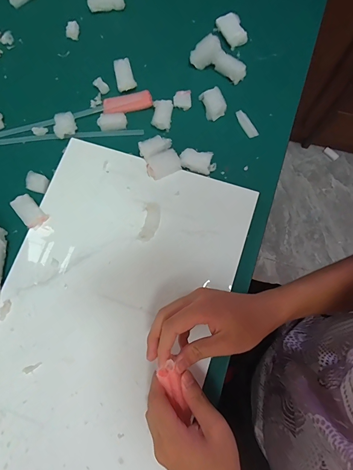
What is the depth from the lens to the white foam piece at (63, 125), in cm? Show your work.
Edges: (63, 112), (63, 139)
Actual size parallel to the image plane ≈ 4.1 cm
Apparent size = 139 − 112 = 27 px
Focal length ≈ 290 px
Depth = focal length × actual size / apparent size = 290 × 4.1 / 27 = 44.0 cm
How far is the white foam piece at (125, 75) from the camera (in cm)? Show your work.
Edges: (118, 59), (128, 90)
Actual size parallel to the image plane ≈ 5.3 cm
Apparent size = √((128 − 118)² + (90 − 59)²) = 33 px
Depth = focal length × actual size / apparent size = 290 × 5.3 / 33 = 46.6 cm
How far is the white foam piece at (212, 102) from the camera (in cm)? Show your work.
Edges: (207, 90), (219, 118)
Actual size parallel to the image plane ≈ 4.8 cm
Apparent size = √((219 − 207)² + (118 − 90)²) = 30 px
Depth = focal length × actual size / apparent size = 290 × 4.8 / 30 = 46.4 cm
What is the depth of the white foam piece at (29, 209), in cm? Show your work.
Edges: (17, 196), (40, 225)
Actual size parallel to the image plane ≈ 5.3 cm
Apparent size = √((40 − 17)² + (225 − 196)²) = 37 px
Depth = focal length × actual size / apparent size = 290 × 5.3 / 37 = 41.5 cm
